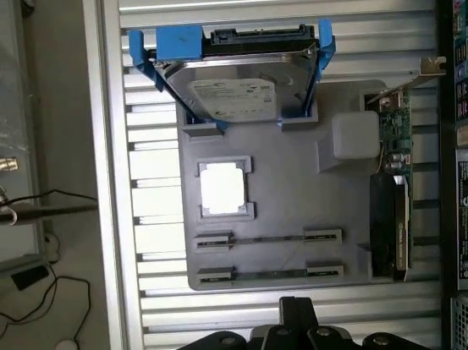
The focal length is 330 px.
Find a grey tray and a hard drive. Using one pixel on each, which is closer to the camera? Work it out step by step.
Grey tray: pixel (279, 194), depth ≈ 34.4 cm
Hard drive: pixel (238, 89), depth ≈ 23.9 cm
Compare the depths: 23.9 < 34.4
Answer: hard drive
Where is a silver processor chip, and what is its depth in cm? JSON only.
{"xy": [224, 188], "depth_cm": 33.2}
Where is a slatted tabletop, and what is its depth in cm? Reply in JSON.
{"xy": [195, 314], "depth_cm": 35.9}
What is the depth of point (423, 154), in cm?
34.8
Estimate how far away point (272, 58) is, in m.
0.198
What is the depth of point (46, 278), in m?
1.261
